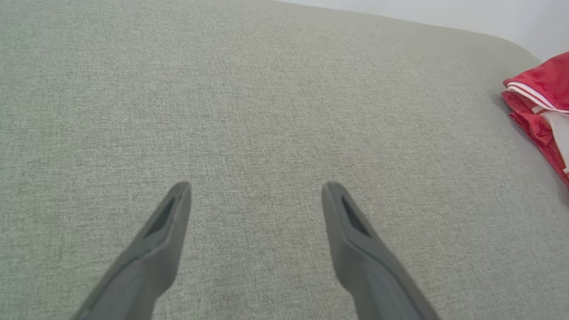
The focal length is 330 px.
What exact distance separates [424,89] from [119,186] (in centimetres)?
29.5

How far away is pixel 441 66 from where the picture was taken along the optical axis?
0.399 meters

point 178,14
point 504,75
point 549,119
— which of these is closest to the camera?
point 178,14

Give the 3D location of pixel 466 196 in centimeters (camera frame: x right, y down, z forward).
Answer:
(13.5, 2.8, 25.8)

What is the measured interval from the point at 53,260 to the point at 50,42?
0.169 meters

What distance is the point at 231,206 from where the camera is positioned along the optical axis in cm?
18.5

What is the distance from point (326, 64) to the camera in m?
0.313

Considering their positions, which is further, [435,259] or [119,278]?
[435,259]

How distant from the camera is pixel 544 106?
344 millimetres

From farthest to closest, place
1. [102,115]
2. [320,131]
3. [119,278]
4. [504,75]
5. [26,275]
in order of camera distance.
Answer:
[504,75] > [320,131] > [102,115] > [26,275] > [119,278]

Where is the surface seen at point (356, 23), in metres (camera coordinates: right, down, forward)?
(0.090, -0.173, 0.428)

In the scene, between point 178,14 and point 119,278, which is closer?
point 119,278

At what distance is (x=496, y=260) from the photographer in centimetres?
23.5

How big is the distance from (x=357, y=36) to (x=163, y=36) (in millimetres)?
226

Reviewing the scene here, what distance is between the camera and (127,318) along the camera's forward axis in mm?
63

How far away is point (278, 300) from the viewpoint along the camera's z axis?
0.167m

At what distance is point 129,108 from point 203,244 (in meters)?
0.102

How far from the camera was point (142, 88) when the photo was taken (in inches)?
8.54

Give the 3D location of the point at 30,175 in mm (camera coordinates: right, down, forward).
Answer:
(-131, 8, 156)

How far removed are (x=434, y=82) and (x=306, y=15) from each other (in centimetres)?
16.3

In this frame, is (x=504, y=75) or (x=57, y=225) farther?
(x=504, y=75)

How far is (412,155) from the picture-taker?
0.867 ft

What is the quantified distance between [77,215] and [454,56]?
45.6cm
